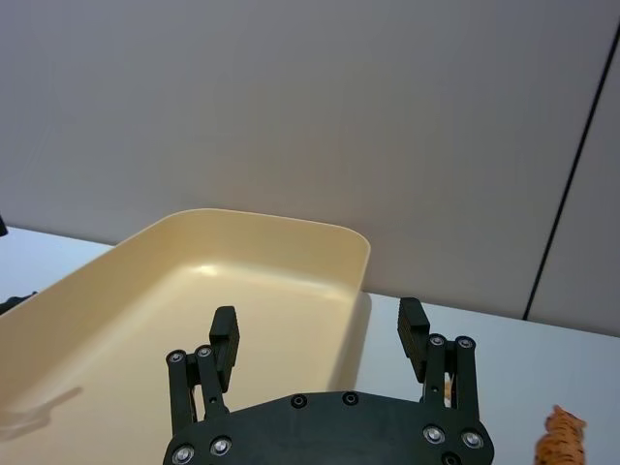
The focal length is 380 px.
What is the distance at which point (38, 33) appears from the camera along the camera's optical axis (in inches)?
17.61

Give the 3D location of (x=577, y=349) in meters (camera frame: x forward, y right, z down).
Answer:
(0.391, 0.276, 0.121)

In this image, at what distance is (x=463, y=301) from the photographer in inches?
17.53

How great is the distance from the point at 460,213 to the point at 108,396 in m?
0.38

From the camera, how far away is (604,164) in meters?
0.35

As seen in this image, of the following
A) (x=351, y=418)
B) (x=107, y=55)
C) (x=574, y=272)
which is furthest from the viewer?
(x=107, y=55)

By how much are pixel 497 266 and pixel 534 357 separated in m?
0.10

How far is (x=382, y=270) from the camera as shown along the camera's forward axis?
459mm

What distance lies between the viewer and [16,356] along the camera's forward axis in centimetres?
30.0

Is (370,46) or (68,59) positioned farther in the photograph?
(68,59)

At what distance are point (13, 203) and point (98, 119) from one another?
234 mm

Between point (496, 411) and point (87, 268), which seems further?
point (87, 268)

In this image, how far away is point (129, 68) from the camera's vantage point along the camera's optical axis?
43.7cm

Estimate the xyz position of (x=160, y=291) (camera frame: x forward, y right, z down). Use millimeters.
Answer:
(444, -177, 69)

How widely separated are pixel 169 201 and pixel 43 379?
0.814 ft

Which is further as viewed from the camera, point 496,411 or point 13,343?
point 496,411

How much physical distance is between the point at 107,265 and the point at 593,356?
500mm

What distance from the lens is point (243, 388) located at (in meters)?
0.34

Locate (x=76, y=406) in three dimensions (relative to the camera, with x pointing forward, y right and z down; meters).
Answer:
(0.312, -0.196, 0.144)

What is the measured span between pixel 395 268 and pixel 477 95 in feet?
0.68

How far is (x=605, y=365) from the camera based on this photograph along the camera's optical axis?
0.37 metres

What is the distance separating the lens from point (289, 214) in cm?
46.2

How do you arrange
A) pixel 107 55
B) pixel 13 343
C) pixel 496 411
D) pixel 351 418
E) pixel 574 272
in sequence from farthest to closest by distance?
1. pixel 107 55
2. pixel 574 272
3. pixel 496 411
4. pixel 13 343
5. pixel 351 418
